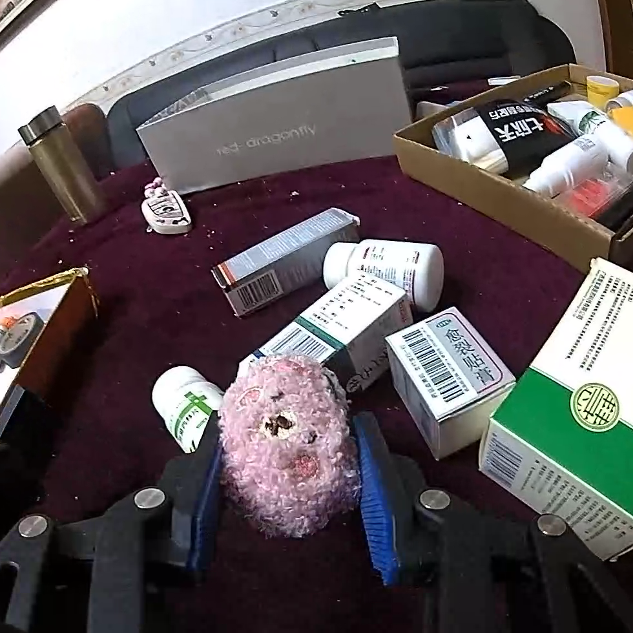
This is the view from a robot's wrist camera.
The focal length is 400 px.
Operator: Where the fuzzy pink toy at x=287, y=450 currently is, that's where the green-and-white box at x=607, y=398 should go; what's the move in the camera's left/right, up/down and forward/back directions?
[a] 10.4 centimetres to the right, 0.8 centimetres down and 0.1 centimetres forward
[b] 10.4 centimetres to the left, 0.8 centimetres down and 0.1 centimetres forward
Robot: b
Operator: In this photo, which way must the green label travel vertically to reach the grey box at x=271, y=134: up or down?
[a] down
[b] up
Robot: b
Operator: To get to the grey box at x=271, y=134, which way along the depth axis does the green label move, closer to the camera or farther from it?
[a] farther
[b] closer
Robot: a
